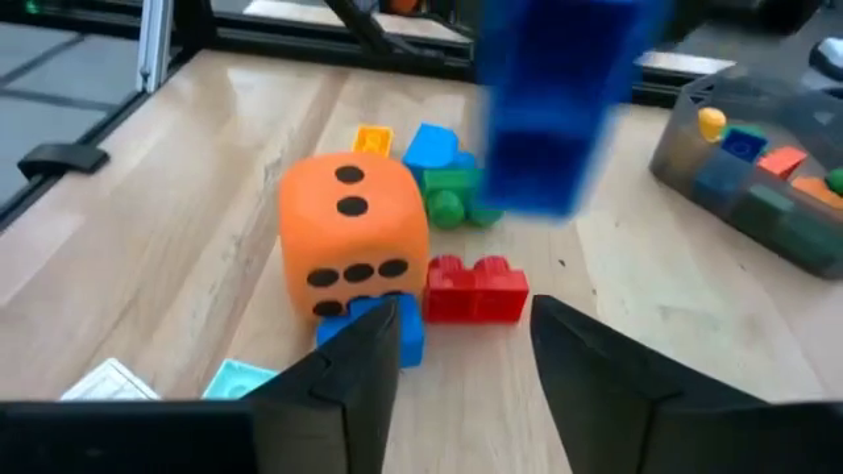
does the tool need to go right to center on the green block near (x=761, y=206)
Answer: Yes.
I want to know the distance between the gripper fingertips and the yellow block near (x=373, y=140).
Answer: 29.2 cm.
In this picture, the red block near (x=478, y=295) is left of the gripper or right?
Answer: Right.
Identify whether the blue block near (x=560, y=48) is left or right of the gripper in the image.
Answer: Right.
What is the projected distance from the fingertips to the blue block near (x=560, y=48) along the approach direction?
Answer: 2.4 cm.
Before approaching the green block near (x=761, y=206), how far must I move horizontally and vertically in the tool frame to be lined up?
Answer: 26.9 cm right and 4.1 cm down.
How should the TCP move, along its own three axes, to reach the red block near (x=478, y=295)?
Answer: 2.3 cm right, 7.0 cm down and 13.9 cm forward.
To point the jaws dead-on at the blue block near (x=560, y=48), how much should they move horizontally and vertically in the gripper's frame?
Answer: 2.5 cm right and 6.3 cm up.
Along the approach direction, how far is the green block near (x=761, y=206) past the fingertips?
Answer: 24.0 cm.
